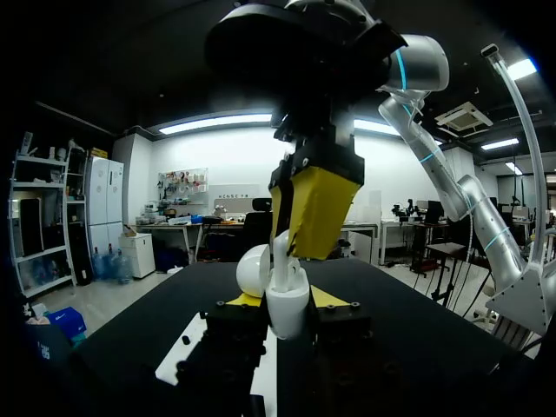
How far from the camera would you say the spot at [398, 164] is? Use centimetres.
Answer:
320.7 cm
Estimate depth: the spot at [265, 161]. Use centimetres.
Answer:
308.4 cm
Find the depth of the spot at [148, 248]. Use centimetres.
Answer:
211.6 cm
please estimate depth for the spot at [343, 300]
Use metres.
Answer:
0.380 m
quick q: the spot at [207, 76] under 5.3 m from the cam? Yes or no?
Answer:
yes
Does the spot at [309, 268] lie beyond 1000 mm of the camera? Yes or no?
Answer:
no
